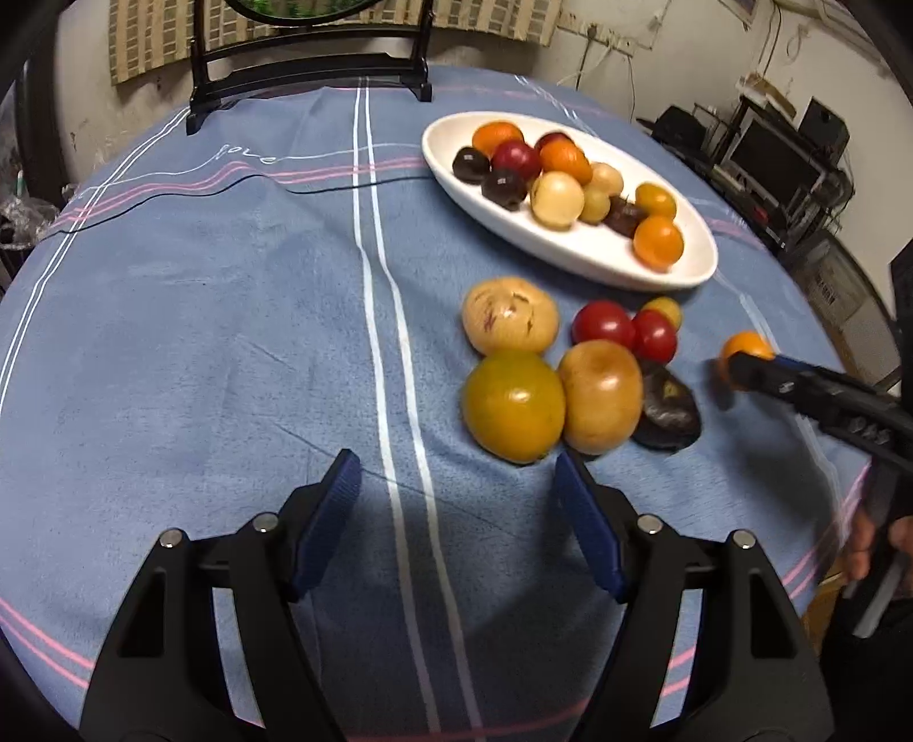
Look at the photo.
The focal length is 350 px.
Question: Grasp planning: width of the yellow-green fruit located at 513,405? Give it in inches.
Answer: Around 1.5 inches, I'd say.

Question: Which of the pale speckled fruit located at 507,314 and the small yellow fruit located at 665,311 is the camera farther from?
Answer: The small yellow fruit, it's more distant.

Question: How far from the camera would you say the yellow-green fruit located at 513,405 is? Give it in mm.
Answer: Roughly 114 millimeters.

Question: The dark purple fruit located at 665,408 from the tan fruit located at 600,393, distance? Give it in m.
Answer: ~0.046 meters

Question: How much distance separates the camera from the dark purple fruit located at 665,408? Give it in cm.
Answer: About 13.5 centimeters.

